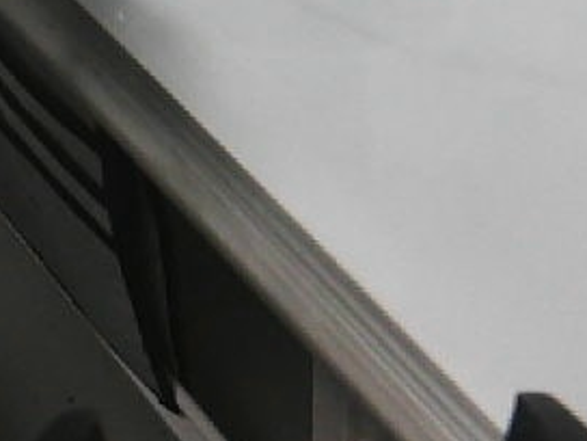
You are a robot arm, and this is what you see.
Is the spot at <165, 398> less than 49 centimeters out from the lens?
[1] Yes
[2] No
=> 2
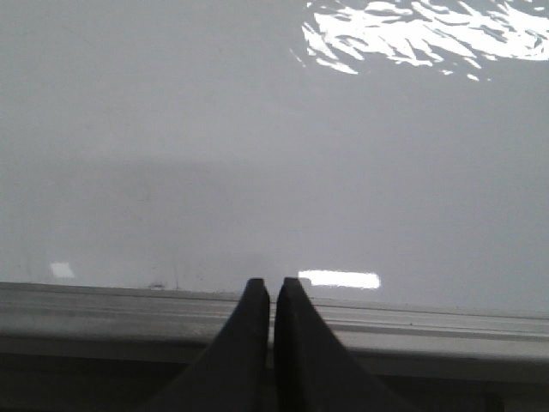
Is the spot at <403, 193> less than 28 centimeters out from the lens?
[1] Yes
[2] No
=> 1
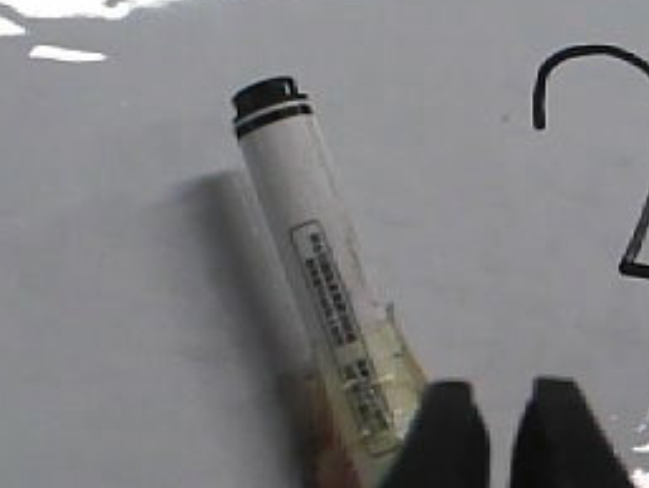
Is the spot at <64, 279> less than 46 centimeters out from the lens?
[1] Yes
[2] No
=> 1
